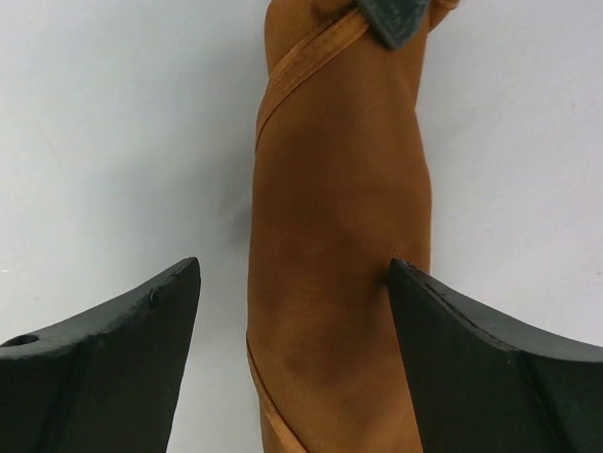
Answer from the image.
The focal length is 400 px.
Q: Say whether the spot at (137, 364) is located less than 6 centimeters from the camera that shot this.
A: nope
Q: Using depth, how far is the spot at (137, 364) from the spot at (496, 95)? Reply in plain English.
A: Around 19.5 centimeters, point to point.
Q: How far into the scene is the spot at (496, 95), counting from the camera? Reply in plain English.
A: I'd estimate 19.6 centimeters.
